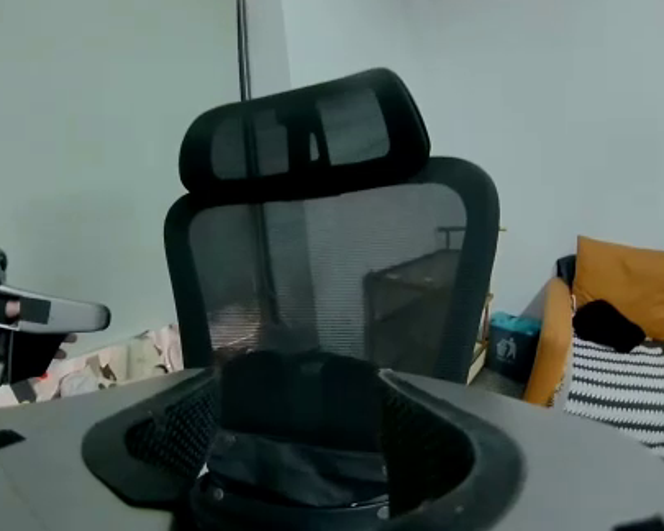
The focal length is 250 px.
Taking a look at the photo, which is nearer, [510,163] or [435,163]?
[435,163]

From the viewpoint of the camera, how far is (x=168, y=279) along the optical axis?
74.5cm

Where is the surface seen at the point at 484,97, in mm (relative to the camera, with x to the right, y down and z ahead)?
(916, -941, 1167)

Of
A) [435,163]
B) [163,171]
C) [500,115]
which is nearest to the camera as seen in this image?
[435,163]

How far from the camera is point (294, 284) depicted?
14.75 inches

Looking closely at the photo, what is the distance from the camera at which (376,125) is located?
303 mm

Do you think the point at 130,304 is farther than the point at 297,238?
Yes

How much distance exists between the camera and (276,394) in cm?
35.4

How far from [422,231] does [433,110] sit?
1.50m

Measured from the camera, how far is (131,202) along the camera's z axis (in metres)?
0.61

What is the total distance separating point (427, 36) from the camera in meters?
1.22

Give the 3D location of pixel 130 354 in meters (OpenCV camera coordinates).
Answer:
(-0.650, 0.311, 0.636)

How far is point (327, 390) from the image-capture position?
0.34 m

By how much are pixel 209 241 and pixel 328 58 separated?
2.609 feet

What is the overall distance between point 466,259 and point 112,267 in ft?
2.98

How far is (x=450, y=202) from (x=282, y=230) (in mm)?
249

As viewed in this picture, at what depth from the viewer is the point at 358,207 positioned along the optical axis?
0.35m

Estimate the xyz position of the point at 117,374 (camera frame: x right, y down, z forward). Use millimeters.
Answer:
(-649, 357, 569)

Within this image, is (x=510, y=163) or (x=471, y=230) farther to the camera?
(x=510, y=163)

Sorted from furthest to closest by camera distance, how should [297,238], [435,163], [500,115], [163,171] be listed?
1. [500,115]
2. [163,171]
3. [297,238]
4. [435,163]

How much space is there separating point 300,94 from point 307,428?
20.35 inches

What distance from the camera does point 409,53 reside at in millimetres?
1161

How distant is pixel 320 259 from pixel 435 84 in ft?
5.34
